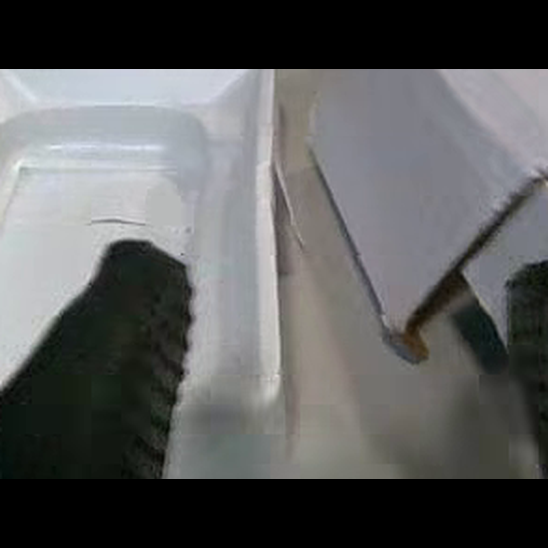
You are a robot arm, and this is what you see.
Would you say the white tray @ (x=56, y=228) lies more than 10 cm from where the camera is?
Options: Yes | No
Yes

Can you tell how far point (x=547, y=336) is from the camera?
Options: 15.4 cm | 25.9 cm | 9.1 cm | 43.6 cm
9.1 cm

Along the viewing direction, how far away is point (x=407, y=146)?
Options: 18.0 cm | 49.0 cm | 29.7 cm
18.0 cm

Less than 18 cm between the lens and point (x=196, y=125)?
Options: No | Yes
No

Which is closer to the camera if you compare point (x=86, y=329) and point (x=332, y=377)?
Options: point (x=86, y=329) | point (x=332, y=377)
point (x=86, y=329)

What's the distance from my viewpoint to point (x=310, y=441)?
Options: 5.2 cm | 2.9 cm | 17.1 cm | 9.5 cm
17.1 cm

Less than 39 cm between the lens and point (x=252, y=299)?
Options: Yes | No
Yes

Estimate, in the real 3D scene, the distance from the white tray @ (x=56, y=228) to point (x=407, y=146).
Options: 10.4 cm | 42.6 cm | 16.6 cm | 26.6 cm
10.4 cm

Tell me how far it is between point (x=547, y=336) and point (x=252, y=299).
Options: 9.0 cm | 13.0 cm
9.0 cm

